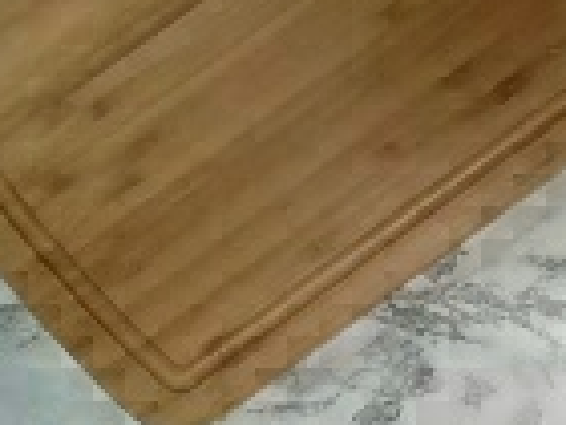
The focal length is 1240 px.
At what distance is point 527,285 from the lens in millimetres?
490

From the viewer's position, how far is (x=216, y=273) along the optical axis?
0.499 meters

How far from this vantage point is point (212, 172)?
501 millimetres

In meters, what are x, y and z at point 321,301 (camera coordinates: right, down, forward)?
(0.015, 0.035, 0.490)

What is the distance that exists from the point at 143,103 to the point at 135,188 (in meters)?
0.034

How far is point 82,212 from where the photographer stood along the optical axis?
1.679 feet

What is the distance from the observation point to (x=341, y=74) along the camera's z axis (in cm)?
49.2

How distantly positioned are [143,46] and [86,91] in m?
0.028

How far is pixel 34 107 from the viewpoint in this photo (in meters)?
0.519

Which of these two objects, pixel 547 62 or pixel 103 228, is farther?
pixel 103 228

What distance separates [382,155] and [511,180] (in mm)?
51

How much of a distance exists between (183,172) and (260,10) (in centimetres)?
7.0

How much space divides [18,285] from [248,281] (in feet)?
0.301

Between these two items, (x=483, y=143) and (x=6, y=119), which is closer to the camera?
(x=483, y=143)

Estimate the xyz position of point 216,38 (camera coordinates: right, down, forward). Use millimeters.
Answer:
(-26, -69, 504)

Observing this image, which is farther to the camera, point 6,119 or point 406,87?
point 6,119

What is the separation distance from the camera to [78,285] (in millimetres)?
511

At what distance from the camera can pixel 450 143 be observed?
1.578 feet

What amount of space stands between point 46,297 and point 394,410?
0.469 ft

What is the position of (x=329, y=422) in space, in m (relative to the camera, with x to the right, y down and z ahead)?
(0.018, 0.084, 0.502)

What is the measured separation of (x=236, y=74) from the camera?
50.1cm
